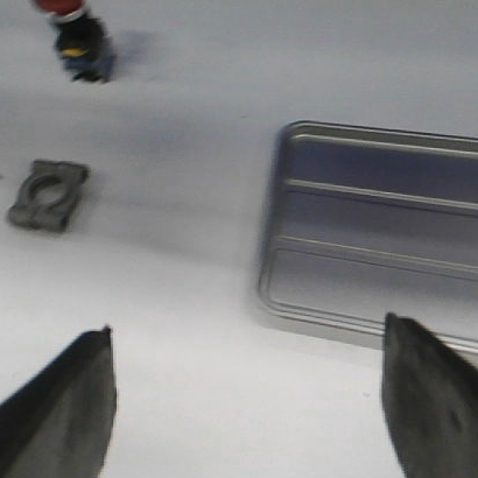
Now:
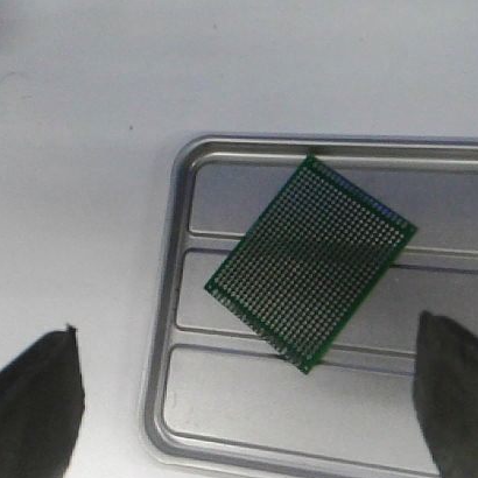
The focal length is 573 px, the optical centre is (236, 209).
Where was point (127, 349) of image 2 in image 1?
[238, 251]
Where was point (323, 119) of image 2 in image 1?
[382, 123]
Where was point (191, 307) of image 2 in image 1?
[289, 225]
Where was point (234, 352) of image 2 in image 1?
[321, 255]
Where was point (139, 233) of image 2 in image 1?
[249, 180]
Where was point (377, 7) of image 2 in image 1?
[417, 66]
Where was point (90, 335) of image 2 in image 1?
[209, 240]
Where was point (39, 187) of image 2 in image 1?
[173, 146]
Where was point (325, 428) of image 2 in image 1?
[388, 304]
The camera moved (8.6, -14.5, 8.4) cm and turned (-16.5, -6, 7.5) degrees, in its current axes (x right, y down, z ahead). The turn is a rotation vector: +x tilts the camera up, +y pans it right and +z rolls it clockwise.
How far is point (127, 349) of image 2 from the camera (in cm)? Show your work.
Match in image 1: (238, 251)
Lens distortion: small
Without the rotation = (238, 251) rotated by (16.5, 6, -7.5) degrees = (294, 79)
Shift in y = 79 - 349 = -270 px
Pixels from centre = 79 - 209 = -130 px
Depth = (focal length × move down - pixels from centre × move ahead) / shift = (573 × (-14.5) - (-130) × 8.4) / (-270) = (-8308.5 - (-1092)) / (-270) = -7216.5 / (-270) = 26.7 cm
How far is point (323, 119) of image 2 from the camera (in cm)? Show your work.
Match in image 1: (382, 123)
Lens distortion: small
Without the rotation = (382, 123) rotated by (16.5, 6, -7.5) degrees = (440, -91)
Shift in y = -91 - 119 = -210 px
Pixels from centre = -91 - 209 = -300 px
Depth = (focal length × move down - pixels from centre × move ahead) / shift = (573 × (-14.5) - (-300) × 8.4) / (-210) = (-8308.5 - (-2520)) / (-210) = -5788.5 / (-210) = 27.6 cm
